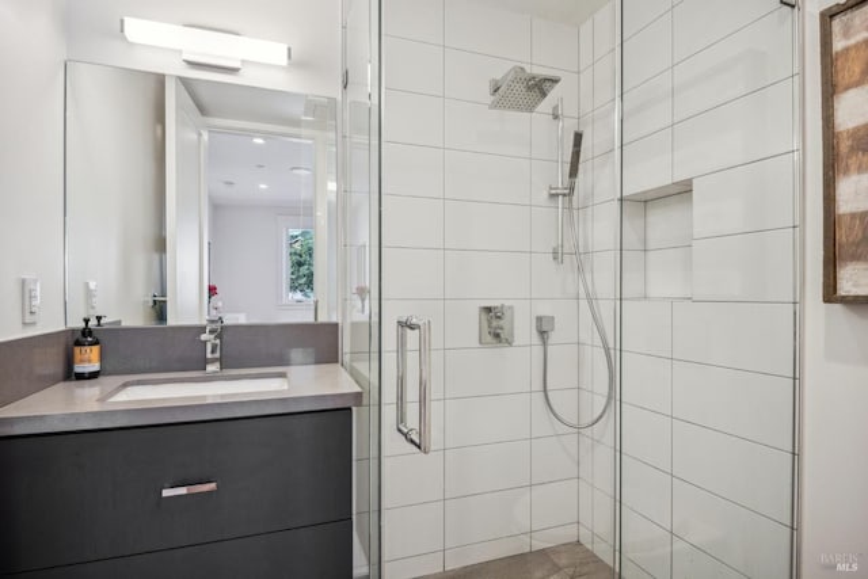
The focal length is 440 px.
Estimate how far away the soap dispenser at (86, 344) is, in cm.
145.3
